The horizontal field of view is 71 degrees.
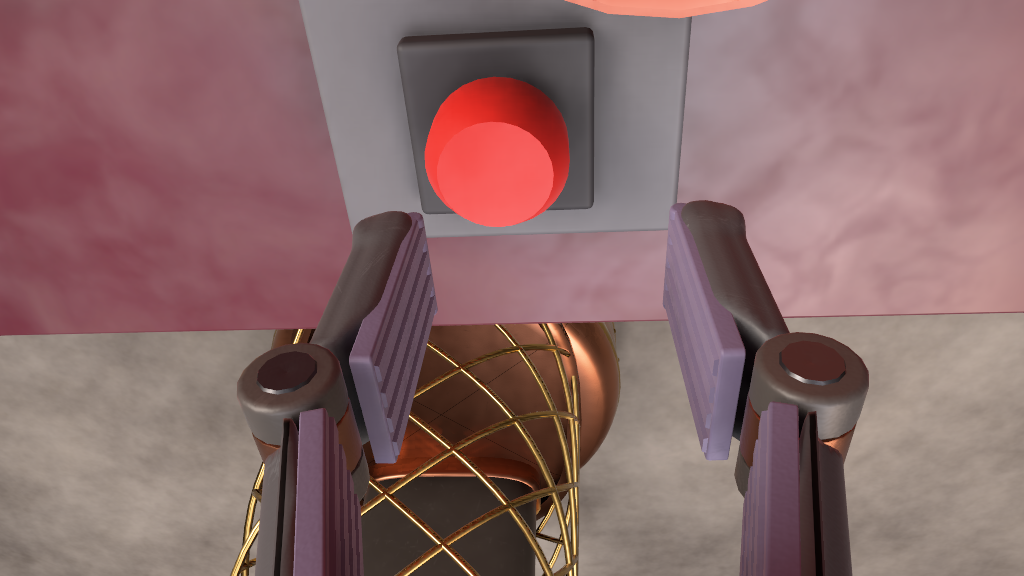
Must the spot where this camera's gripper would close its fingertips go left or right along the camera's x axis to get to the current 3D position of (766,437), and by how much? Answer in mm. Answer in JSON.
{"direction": "right", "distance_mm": 26}

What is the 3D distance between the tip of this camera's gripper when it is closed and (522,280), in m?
0.15

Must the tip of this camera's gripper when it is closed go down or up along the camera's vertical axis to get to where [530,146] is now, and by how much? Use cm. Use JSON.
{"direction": "up", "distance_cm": 3.5}

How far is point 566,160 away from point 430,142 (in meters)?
0.03

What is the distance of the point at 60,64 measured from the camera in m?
0.24

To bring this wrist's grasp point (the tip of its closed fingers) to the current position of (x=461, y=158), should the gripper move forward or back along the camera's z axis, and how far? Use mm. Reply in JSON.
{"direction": "forward", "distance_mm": 33}

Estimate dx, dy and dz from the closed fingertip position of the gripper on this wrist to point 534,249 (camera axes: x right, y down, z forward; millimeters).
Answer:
(2, -17, 140)

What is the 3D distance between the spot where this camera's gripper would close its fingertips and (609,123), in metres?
0.08

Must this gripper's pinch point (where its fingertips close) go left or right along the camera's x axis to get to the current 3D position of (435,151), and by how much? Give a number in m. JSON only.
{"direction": "left", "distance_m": 0.025}

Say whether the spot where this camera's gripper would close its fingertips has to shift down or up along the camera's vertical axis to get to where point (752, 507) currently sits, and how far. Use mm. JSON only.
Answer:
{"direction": "down", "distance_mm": 26}

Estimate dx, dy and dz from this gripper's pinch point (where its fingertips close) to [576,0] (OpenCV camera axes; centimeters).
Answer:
(0.6, -5.8, 0.4)

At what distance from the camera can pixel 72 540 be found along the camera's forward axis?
5.622ft

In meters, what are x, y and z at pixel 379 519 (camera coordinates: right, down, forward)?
(-0.204, 0.356, 1.100)

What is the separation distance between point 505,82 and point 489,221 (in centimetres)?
3.4

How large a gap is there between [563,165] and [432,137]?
0.03 metres

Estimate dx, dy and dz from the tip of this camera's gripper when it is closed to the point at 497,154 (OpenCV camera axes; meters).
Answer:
(-0.010, -0.033, 0.032)

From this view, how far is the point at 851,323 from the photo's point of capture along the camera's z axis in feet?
4.03

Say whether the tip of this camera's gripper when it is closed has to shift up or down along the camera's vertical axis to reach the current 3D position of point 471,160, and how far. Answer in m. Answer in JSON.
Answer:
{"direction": "up", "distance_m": 0.032}

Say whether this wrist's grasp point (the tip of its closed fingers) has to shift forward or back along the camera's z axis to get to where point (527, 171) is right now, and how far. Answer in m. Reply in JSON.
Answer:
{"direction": "forward", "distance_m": 0.034}

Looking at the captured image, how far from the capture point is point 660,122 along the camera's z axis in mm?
197
